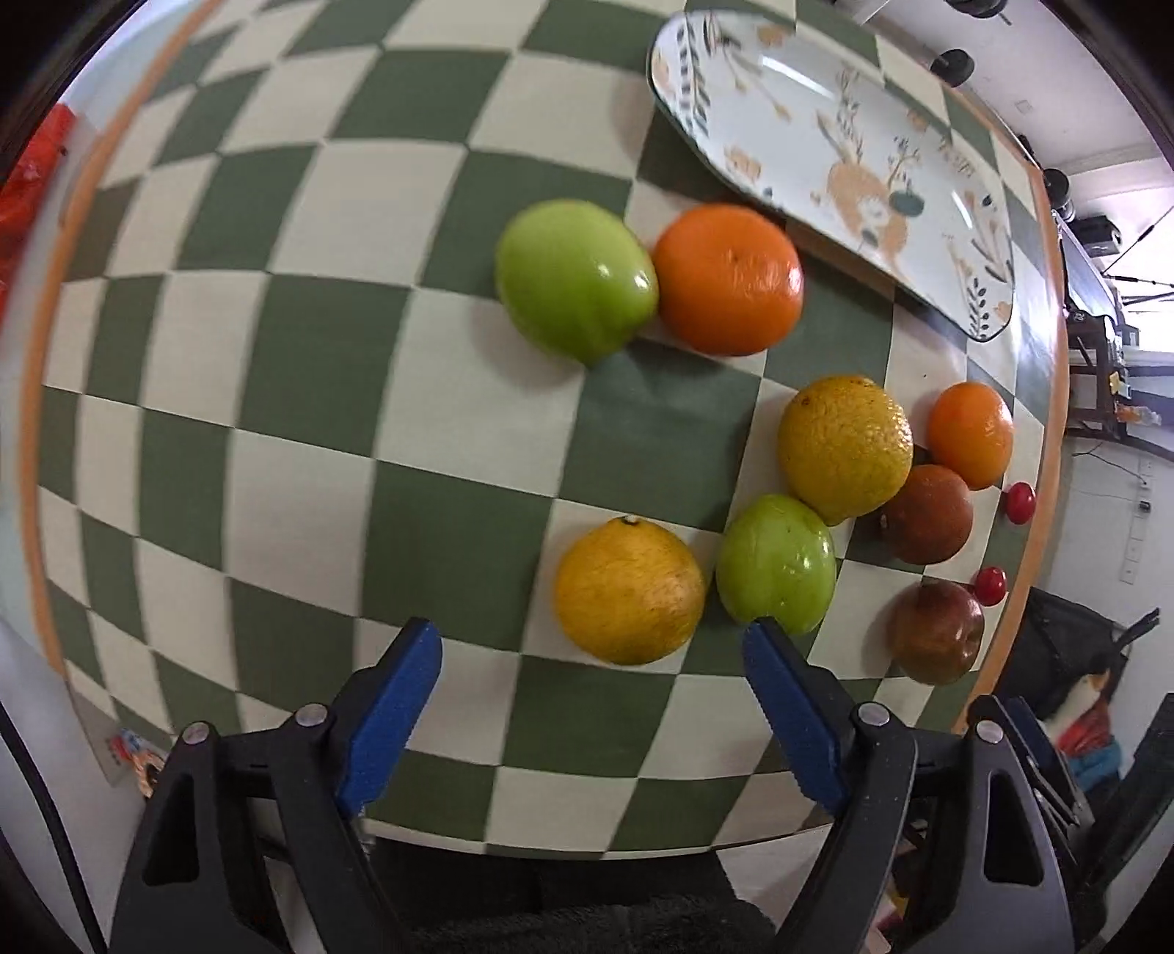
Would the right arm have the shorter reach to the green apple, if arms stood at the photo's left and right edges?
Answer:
Yes.
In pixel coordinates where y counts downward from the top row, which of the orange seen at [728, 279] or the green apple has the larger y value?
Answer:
The green apple.
